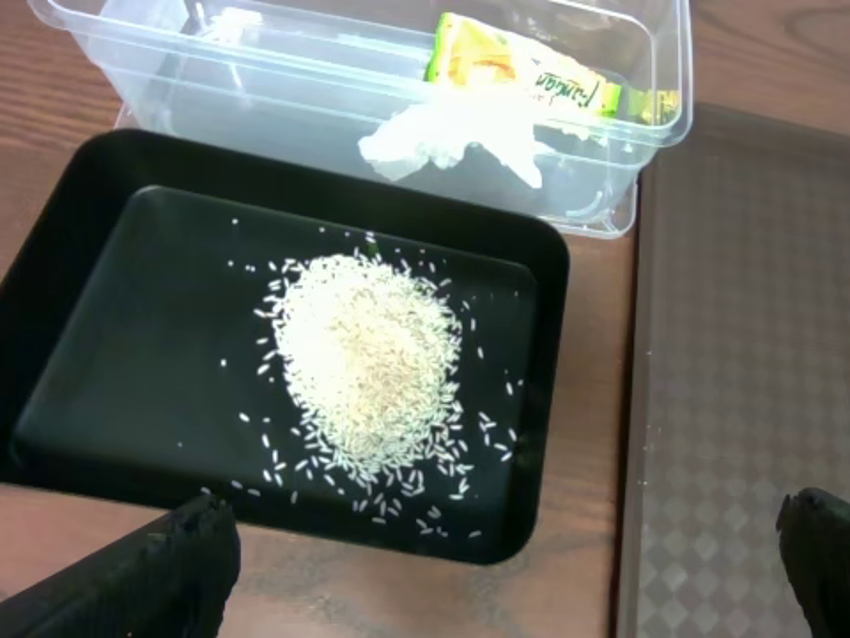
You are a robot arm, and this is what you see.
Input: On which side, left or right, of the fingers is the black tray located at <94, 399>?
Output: For the black tray located at <94, 399>, it's left.
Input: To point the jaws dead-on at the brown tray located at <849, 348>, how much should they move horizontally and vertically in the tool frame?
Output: In the tool frame, pointing the fingers straight at the brown tray located at <849, 348> calls for a shift of 8.9 inches to the right and 4.3 inches down.
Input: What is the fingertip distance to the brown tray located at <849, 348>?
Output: The gap is 14.2 inches.
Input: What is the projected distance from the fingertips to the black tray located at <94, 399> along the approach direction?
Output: About 6.9 inches, forward only.
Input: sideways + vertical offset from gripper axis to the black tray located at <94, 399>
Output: Move the gripper 8.3 inches to the left and 3.7 inches down.
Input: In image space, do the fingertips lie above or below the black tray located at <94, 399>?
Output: In the image, the fingertips are below the black tray located at <94, 399>.
